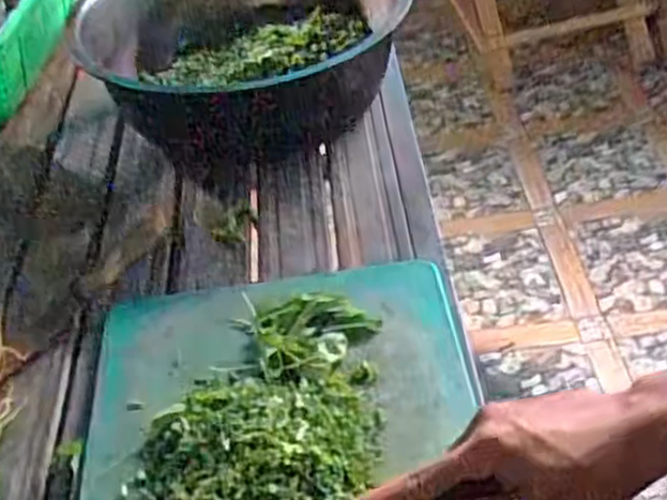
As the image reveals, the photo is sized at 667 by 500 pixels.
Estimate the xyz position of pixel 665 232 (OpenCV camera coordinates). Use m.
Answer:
(0.904, -0.046, 2.193)

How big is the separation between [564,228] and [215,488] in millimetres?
1800

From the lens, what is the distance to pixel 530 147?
252.4cm

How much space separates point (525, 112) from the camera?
2682 mm

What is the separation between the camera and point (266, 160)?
842mm

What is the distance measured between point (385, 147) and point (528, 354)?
1.10 metres

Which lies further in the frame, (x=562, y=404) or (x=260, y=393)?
(x=260, y=393)

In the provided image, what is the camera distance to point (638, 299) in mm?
2004

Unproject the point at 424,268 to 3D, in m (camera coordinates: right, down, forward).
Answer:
(0.081, 0.016, 0.719)

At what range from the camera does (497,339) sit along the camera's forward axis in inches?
74.05

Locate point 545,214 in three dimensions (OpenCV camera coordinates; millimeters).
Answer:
(586, -97, 2231)

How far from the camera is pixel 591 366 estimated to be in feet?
6.07

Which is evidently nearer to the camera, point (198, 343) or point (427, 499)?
point (427, 499)

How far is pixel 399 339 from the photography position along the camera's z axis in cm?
66.0

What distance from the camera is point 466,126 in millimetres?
2642

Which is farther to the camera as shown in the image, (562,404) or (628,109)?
(628,109)

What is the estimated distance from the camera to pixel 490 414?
450 mm

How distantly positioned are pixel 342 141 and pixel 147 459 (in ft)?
1.38

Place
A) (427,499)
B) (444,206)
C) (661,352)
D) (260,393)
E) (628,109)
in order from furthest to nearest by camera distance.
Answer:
1. (628,109)
2. (444,206)
3. (661,352)
4. (260,393)
5. (427,499)

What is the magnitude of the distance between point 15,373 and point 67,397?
0.06 m

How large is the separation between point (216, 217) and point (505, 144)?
187.0cm

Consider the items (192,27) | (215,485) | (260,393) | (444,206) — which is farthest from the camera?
(444,206)

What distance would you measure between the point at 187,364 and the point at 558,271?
155.1cm
